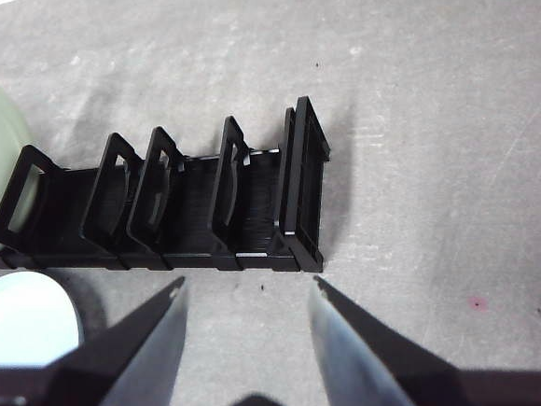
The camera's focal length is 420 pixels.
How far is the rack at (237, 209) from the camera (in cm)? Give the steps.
Actual size ≈ 30.6 cm
Opposite edges: (9, 181), (321, 184)
Apparent size = sqrt((321 - 9)^2 + (184 - 181)^2) = 312 px
Distance from the camera = focal length * actual size / apparent size = 420 * 30.6 / 312 = 41.2 cm
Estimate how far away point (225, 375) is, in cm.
33.3
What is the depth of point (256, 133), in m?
0.429
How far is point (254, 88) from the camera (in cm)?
45.8
